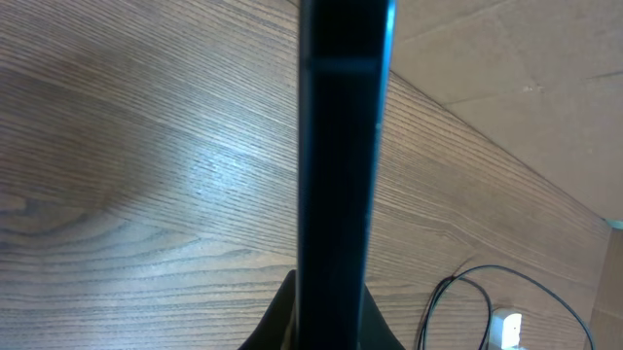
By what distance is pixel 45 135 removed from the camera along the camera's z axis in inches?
9.37

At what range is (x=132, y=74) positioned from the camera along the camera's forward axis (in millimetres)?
263

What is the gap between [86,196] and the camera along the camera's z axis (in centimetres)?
25.4

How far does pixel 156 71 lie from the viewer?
0.890 feet

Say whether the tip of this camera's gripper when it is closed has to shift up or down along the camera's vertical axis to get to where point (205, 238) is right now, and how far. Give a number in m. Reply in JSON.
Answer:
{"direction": "down", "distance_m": 0.027}

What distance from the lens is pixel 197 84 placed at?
28.9cm

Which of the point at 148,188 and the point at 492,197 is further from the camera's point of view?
the point at 492,197

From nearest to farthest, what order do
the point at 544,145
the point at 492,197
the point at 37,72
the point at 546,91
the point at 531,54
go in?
the point at 37,72, the point at 531,54, the point at 546,91, the point at 544,145, the point at 492,197

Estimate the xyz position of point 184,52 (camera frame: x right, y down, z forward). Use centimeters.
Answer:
(-11.4, -11.1, 28.1)

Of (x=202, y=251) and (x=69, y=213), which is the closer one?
(x=69, y=213)

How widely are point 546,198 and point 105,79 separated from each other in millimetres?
752

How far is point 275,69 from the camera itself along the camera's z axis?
0.325 m

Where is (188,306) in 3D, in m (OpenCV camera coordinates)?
(-0.119, 0.126, 0.301)

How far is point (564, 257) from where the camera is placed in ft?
2.265

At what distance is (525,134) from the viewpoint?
1.517ft

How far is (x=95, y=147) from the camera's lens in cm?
25.4

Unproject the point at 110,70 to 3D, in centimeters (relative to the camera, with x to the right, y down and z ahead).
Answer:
(-16.4, -8.6, 25.5)

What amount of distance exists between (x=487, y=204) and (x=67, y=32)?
58.3cm

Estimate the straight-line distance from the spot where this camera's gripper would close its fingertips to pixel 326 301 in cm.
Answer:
4.0

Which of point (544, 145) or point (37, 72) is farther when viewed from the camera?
point (544, 145)

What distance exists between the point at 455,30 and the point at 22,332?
0.443 m

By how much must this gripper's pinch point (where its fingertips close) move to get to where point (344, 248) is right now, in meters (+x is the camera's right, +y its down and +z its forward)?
(0.006, -0.021, -0.042)

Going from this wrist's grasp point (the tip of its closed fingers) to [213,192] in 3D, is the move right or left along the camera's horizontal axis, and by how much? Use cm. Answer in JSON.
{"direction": "left", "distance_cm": 9.4}

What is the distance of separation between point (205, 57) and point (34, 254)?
0.211 m

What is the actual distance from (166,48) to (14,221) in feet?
0.586

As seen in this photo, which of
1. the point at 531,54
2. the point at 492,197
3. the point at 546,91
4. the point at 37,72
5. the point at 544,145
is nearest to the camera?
the point at 37,72

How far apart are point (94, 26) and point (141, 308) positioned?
0.240 metres
